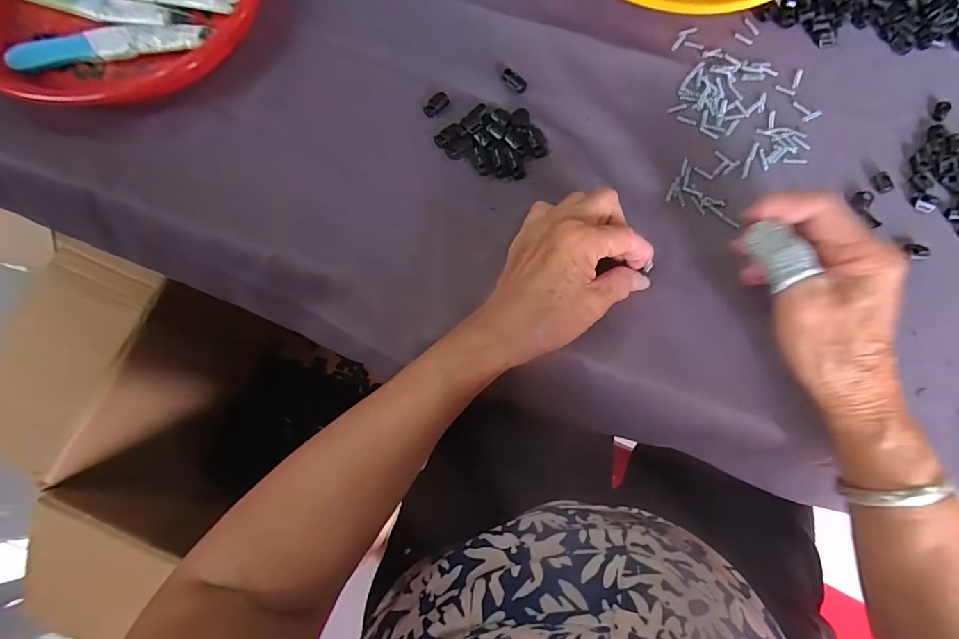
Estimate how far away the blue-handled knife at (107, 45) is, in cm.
36.0
